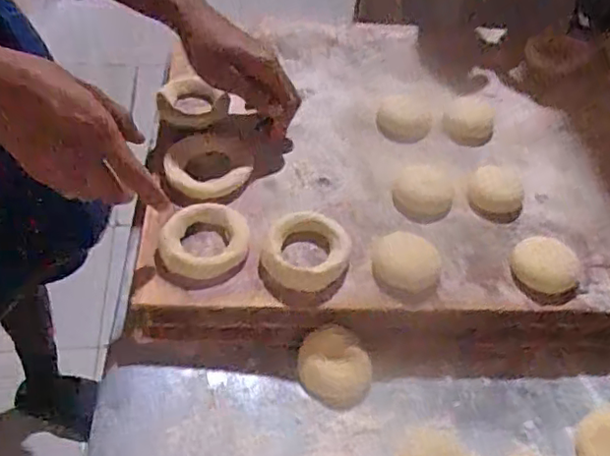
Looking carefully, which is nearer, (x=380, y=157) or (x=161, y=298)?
(x=161, y=298)

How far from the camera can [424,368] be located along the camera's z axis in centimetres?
50.6

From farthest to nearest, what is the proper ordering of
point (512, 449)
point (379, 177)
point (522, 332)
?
point (379, 177) > point (522, 332) > point (512, 449)

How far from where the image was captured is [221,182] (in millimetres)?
563

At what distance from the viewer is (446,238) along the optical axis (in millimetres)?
546

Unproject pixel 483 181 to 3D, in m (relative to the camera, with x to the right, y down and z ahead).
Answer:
(0.170, -0.044, 0.577)

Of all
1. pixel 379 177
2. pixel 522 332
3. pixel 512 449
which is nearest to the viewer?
pixel 512 449

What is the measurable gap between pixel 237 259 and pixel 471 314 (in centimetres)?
20.1

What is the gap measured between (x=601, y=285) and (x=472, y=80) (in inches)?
11.96

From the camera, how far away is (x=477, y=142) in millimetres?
631

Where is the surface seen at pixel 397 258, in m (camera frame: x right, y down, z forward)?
(0.081, 0.027, 0.526)

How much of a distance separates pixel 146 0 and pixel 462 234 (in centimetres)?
36.9

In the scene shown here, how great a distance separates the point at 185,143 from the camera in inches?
23.17

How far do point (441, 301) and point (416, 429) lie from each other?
0.346 feet

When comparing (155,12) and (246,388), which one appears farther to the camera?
(155,12)

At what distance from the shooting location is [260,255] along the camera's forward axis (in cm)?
51.1

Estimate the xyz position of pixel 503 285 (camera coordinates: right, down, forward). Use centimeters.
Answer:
(16.9, 4.9, 51.8)

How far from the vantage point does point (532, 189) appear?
0.59 m

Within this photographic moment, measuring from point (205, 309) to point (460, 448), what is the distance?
8.86 inches

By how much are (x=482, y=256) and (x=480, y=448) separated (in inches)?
6.41

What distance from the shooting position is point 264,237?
522 mm

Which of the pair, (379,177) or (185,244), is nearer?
(185,244)

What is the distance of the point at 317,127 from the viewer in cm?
61.9
